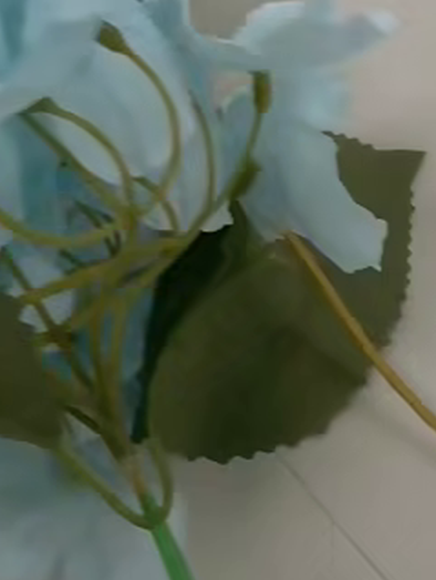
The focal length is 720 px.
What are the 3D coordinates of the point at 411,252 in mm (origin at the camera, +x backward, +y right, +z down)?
(-196, 51, -10)

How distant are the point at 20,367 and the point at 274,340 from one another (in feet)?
0.265

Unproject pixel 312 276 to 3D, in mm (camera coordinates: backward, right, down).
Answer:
(-187, 24, -4)

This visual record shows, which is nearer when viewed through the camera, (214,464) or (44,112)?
(44,112)

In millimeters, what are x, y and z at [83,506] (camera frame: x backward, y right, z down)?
(-171, -33, 52)

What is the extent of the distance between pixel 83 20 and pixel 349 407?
116 mm

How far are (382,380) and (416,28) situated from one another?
109 mm

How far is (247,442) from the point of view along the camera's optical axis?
180 millimetres

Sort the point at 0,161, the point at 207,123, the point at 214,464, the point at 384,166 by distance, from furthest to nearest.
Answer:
the point at 384,166
the point at 214,464
the point at 207,123
the point at 0,161

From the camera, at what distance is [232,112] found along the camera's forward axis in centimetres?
14.2

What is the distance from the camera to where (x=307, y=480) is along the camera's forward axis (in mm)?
178

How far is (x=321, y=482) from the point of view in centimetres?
17.8

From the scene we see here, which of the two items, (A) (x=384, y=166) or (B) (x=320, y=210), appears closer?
(B) (x=320, y=210)

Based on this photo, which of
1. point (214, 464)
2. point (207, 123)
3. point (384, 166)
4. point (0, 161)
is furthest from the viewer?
point (384, 166)

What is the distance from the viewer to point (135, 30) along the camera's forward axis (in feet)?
0.385

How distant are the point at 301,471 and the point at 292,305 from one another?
0.136 ft

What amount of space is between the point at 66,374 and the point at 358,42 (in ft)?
0.268

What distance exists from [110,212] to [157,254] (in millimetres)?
14

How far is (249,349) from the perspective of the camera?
184mm

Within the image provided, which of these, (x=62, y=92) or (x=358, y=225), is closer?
(x=62, y=92)

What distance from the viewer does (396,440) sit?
0.593ft

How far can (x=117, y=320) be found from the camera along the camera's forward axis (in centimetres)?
13.4

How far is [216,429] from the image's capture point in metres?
0.180
